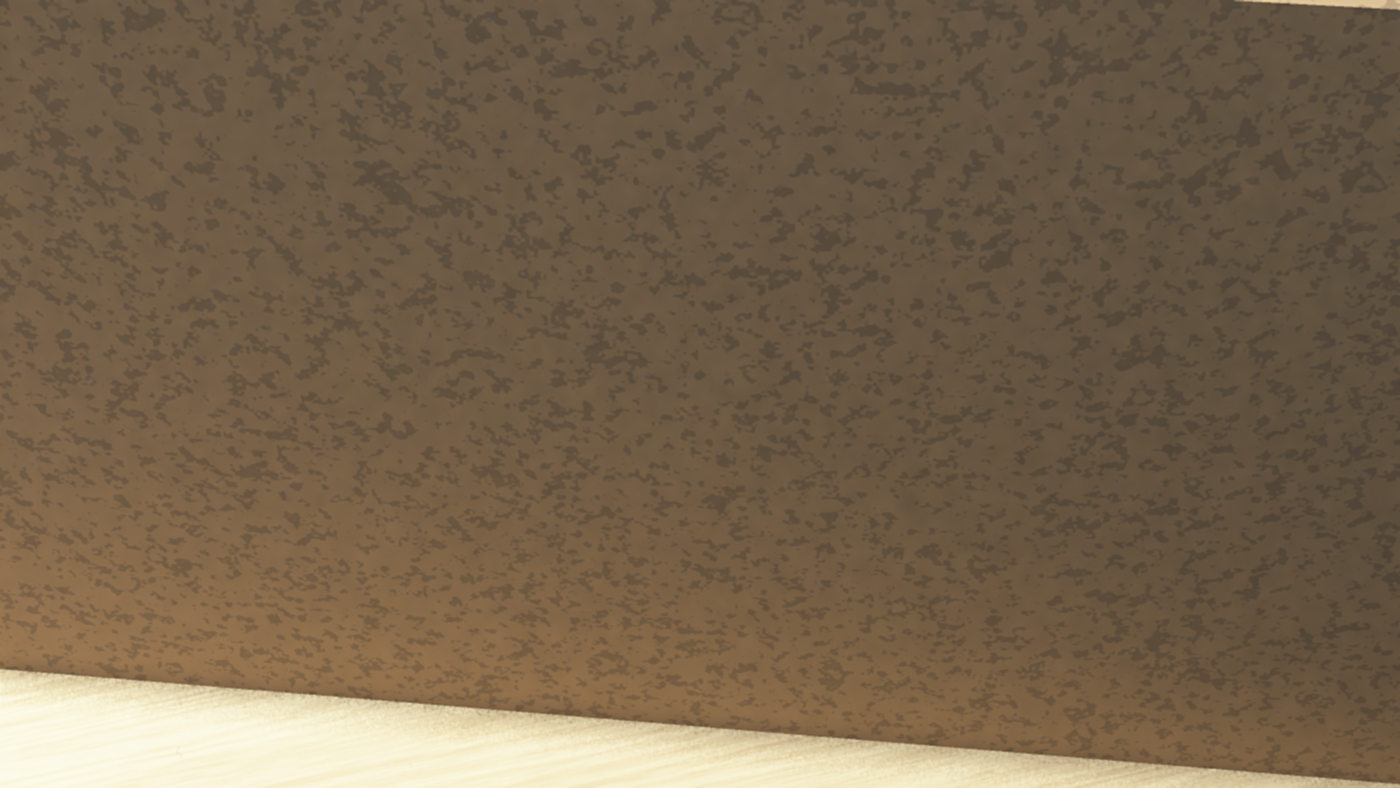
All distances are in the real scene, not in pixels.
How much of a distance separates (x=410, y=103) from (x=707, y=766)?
6.04 inches

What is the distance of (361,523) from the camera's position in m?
0.288

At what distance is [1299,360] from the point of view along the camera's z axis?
239mm

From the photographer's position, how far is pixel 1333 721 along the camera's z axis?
0.998ft

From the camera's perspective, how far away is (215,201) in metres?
0.236

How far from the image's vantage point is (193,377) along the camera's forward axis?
264 mm

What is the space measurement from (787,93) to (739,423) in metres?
0.064

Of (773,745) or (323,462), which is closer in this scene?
(323,462)

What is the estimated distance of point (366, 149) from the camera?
22.7cm

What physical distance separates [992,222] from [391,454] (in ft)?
0.354

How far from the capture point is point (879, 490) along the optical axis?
0.269 m

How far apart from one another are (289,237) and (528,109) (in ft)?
0.147

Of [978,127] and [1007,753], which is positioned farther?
[1007,753]

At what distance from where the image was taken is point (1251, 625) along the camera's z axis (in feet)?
0.937

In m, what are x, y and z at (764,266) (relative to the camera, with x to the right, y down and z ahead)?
(0.009, -0.018, 0.236)

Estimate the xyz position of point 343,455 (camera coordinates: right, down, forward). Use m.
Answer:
(-0.059, 0.010, 0.275)

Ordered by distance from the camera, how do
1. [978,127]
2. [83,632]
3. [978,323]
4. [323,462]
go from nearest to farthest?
[978,127] < [978,323] < [323,462] < [83,632]

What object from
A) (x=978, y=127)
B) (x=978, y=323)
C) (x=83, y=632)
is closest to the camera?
(x=978, y=127)

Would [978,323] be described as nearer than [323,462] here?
Yes

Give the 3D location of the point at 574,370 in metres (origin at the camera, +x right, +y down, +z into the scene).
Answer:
(-0.019, -0.004, 0.255)

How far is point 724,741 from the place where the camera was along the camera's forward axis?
32.3 cm

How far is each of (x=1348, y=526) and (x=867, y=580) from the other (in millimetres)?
79

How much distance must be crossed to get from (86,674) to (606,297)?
15.7 centimetres
